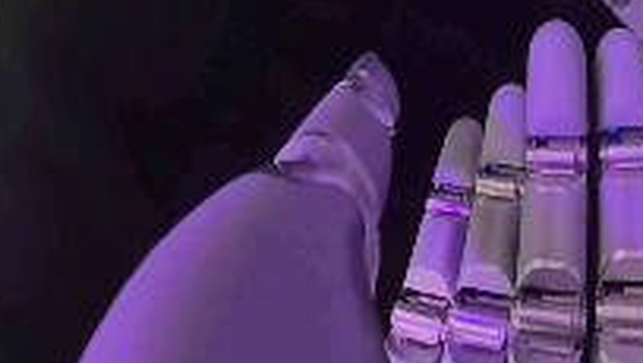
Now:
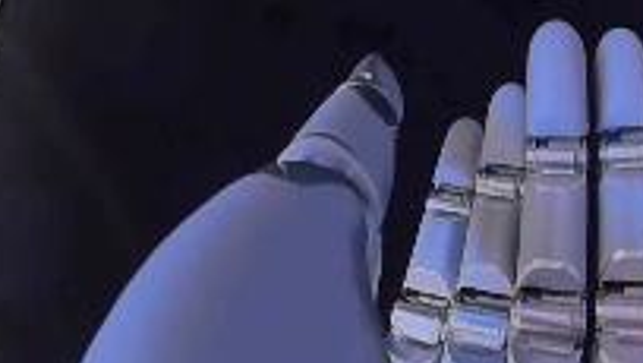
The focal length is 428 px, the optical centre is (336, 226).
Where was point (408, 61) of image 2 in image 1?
[402, 63]
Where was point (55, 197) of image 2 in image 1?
[41, 191]
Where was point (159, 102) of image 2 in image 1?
[148, 99]
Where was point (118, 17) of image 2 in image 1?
[108, 12]
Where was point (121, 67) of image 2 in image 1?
[110, 63]
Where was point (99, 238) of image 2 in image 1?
[85, 233]
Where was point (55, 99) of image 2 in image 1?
[42, 92]
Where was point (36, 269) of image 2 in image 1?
[20, 263]
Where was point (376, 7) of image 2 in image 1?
[366, 13]
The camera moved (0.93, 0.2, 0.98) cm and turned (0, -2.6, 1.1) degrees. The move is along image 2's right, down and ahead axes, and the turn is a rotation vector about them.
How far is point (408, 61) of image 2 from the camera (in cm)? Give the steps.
Match in image 1: (402, 63)
Lens distortion: too large to triangulate
Depth by eye: about 61.0 cm
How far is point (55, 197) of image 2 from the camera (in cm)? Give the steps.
Match in image 1: (41, 191)
Lens distortion: too large to triangulate
Depth by eye: about 81.5 cm
